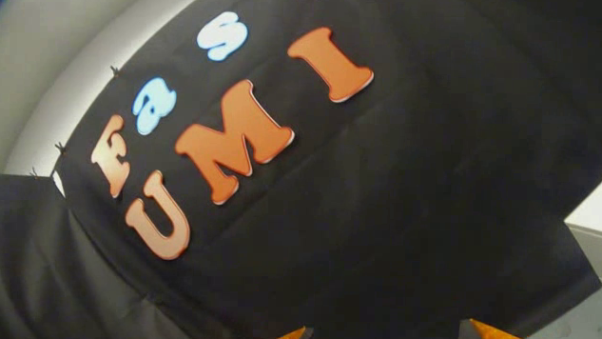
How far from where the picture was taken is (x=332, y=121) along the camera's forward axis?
104.7cm

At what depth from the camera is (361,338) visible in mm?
990

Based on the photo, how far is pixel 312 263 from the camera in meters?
1.041

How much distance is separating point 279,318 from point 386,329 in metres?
0.418

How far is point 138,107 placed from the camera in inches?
53.75

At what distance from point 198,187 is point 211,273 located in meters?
0.394

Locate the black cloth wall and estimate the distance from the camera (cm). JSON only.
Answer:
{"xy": [431, 165], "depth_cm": 94.1}

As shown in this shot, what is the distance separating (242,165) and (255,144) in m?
0.096

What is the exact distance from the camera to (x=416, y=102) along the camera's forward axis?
3.176 ft

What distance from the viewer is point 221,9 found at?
50.16 inches

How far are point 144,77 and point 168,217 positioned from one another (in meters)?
0.813

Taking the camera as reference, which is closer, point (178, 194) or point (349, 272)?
point (349, 272)

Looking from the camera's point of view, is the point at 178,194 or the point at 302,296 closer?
the point at 302,296

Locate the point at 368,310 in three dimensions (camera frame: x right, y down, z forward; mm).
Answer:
(219, 574, 982)

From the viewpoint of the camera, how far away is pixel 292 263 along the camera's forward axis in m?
1.063

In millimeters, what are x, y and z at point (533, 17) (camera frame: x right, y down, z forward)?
(729, -653, 732)

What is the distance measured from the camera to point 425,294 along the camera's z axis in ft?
3.036

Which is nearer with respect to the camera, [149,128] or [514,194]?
[514,194]
